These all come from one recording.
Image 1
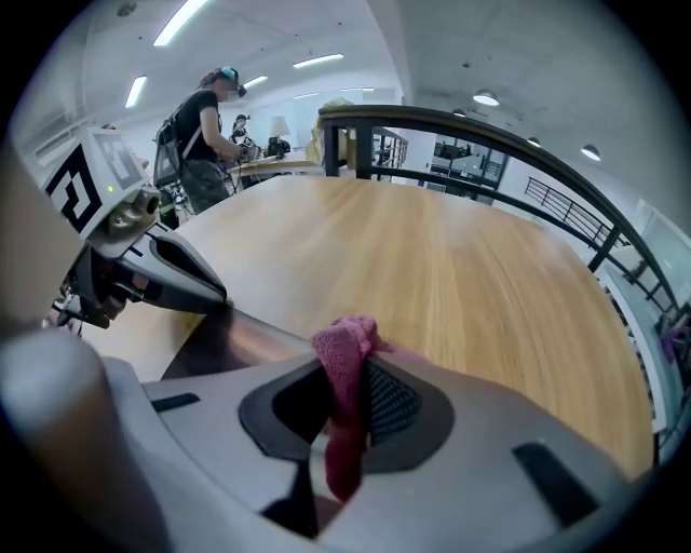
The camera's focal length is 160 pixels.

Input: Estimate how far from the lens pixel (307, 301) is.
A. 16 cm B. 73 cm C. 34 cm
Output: A
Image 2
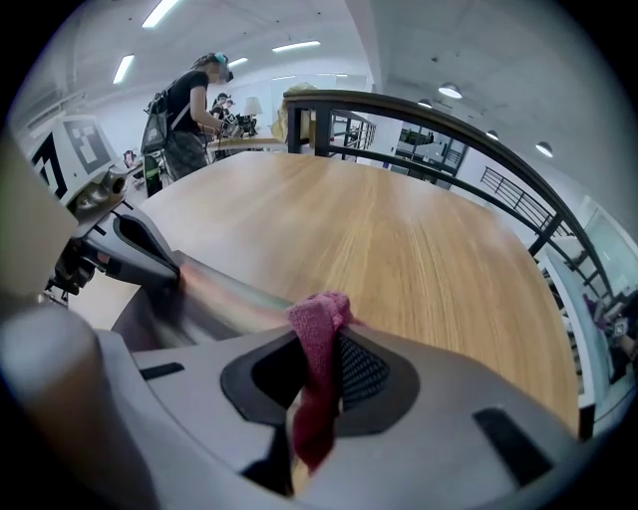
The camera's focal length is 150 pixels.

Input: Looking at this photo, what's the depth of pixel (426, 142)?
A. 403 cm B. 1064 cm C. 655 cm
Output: A
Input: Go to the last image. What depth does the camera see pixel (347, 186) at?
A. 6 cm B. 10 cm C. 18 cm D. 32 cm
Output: D
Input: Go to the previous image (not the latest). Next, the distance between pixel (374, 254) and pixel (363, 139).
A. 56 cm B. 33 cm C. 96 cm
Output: A
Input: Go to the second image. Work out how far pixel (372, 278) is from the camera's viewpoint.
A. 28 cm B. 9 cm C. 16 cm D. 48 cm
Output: C
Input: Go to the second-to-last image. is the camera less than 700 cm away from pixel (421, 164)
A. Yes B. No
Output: A
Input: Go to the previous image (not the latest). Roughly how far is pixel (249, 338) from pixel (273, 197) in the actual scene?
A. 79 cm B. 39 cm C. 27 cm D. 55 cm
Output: B
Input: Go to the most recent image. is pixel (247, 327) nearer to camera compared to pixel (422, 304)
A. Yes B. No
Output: A
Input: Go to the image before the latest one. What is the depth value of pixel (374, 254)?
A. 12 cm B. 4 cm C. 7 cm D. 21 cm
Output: D
